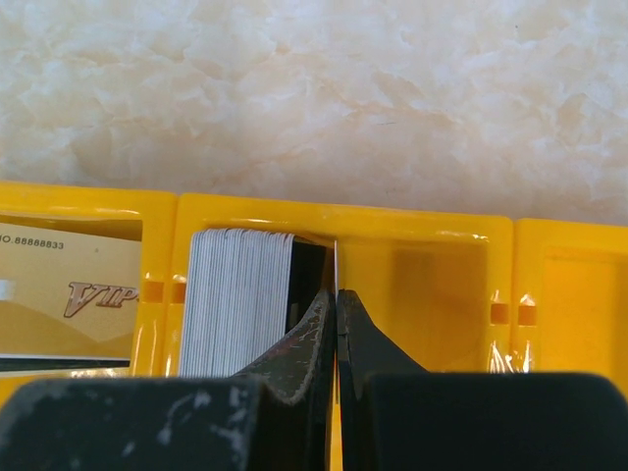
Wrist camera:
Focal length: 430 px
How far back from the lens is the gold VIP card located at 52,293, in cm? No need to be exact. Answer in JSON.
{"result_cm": 19}
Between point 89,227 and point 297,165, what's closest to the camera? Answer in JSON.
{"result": "point 89,227"}
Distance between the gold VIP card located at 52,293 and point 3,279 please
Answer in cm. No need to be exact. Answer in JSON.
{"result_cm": 2}
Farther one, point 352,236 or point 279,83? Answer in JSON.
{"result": "point 279,83"}
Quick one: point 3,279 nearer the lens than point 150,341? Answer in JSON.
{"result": false}
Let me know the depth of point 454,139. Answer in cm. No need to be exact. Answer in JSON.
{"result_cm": 23}
